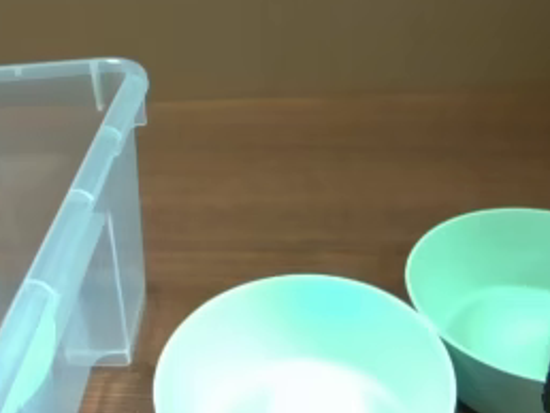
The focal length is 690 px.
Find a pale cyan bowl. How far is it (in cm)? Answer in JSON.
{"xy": [305, 373], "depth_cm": 32.7}
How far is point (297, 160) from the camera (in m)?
0.524
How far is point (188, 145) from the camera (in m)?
0.560
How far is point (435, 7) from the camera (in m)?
0.588
